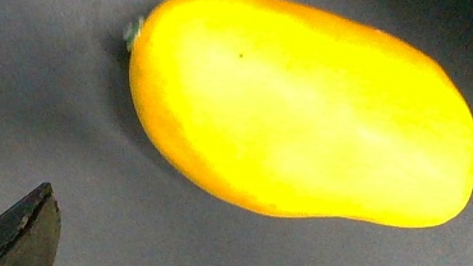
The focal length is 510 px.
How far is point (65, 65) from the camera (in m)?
0.15
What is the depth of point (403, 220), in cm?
14.0
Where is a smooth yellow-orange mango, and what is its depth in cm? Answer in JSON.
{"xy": [289, 108], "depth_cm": 12.4}
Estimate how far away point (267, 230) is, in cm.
17.9
